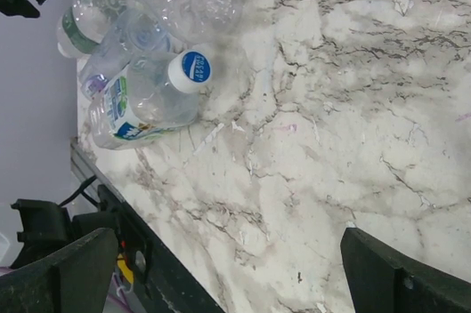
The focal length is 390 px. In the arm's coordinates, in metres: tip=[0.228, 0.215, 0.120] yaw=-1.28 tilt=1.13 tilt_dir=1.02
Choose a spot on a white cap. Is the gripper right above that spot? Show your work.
White cap: pixel (190, 70)
Going straight down, the gripper lands at: (391, 203)
Offset right in the image ≈ -0.147 m
Offset up in the image ≈ 0.086 m
Image right, in the arm's axes = (cos(yaw), sin(yaw)) = (cos(-1.28), sin(-1.28)) = (0.287, -0.958)
Image up, in the arm's axes = (-sin(yaw), cos(yaw)) = (0.958, 0.287)
Move = offset right × image right + offset up × image up = -0.147 × (0.287, -0.958) + 0.086 × (0.958, 0.287) = (0.040, 0.166) m
Goal = tip + move = (0.228, 0.215) + (0.040, 0.166) = (0.268, 0.381) m
Length of the move = √(0.040² + 0.166²) = 0.171 m
Lined up (within 0.02 m)? 0.171 ≥ 0.02, so no
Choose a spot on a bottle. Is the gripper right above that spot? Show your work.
Bottle: pixel (98, 6)
Going straight down, the gripper lands at: (391, 203)
Offset right in the image ≈ -0.323 m
Offset up in the image ≈ 0.175 m
Image right, in the arm's axes = (cos(yaw), sin(yaw)) = (cos(-1.28), sin(-1.28)) = (0.287, -0.958)
Image up, in the arm's axes = (-sin(yaw), cos(yaw)) = (0.958, 0.287)
Move = offset right × image right + offset up × image up = -0.323 × (0.287, -0.958) + 0.175 × (0.958, 0.287) = (0.075, 0.360) m
Goal = tip + move = (0.228, 0.215) + (0.075, 0.360) = (0.303, 0.575) m
Length of the move = √(0.075² + 0.360²) = 0.368 m
Lined up (within 0.02 m)? 0.368 ≥ 0.02, so no
